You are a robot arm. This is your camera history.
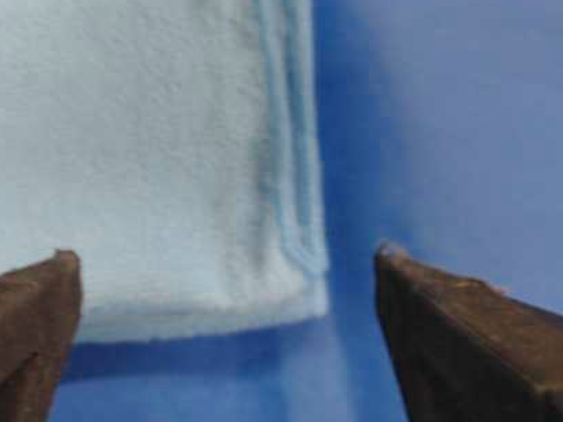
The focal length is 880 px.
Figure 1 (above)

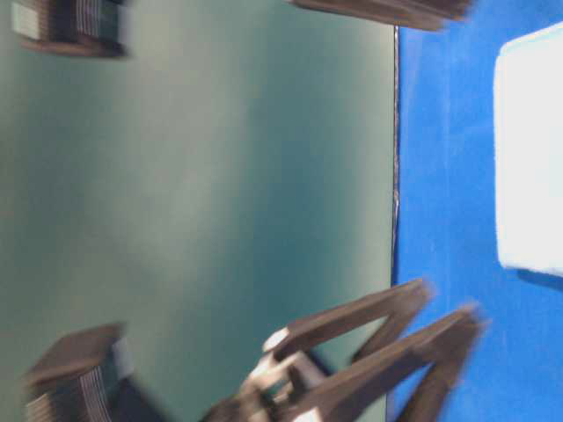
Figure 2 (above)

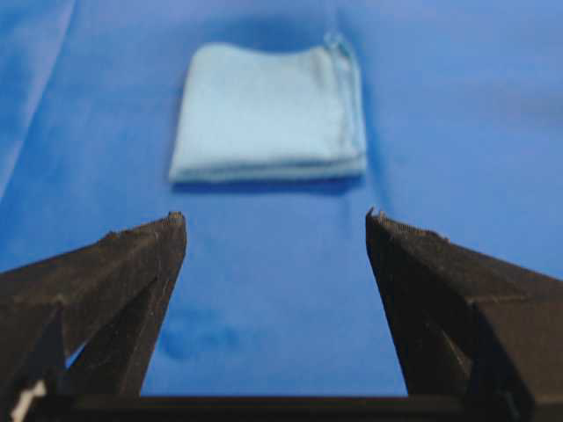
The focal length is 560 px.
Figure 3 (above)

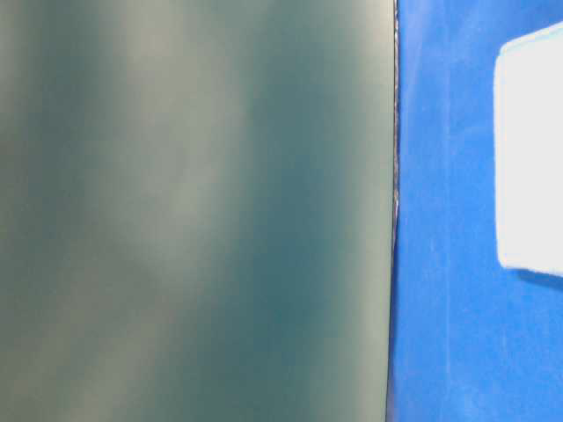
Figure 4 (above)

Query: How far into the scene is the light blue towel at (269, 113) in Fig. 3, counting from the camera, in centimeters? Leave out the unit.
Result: 44
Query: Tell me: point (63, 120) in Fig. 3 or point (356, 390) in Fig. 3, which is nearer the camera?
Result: point (356, 390) in Fig. 3
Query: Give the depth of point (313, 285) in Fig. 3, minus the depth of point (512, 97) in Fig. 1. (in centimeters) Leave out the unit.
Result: 11
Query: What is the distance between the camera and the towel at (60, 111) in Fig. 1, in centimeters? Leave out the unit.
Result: 23
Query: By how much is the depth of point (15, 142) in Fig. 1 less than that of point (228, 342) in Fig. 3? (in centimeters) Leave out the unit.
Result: 11
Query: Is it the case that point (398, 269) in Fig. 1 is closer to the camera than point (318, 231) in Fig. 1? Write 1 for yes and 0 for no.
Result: 1
